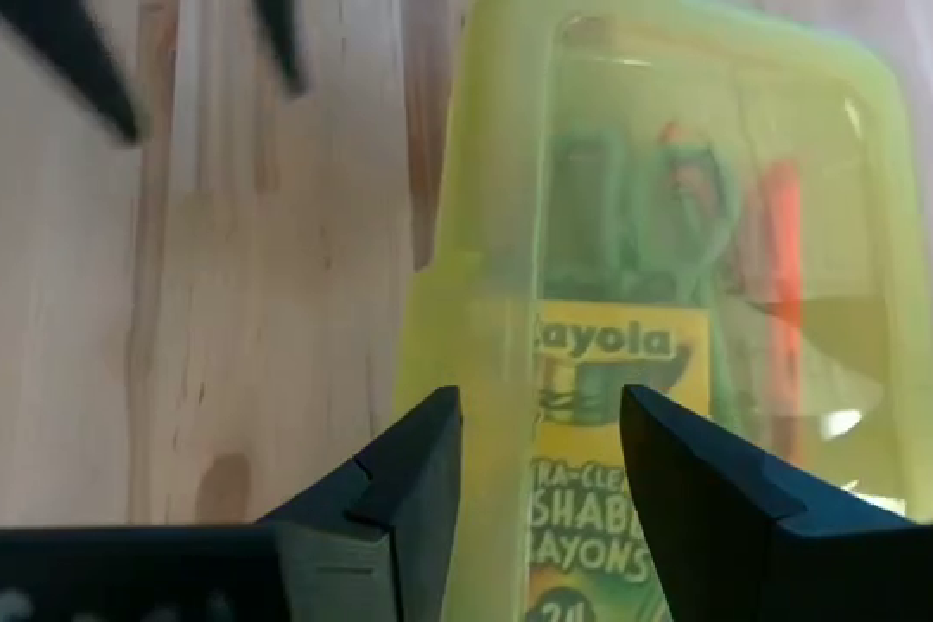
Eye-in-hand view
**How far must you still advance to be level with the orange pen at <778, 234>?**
Looks like 4.7 inches.

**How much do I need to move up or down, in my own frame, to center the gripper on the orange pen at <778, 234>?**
Around 0.3 inches up, I think.

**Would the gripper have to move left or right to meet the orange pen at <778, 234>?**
Right for the orange pen at <778, 234>.

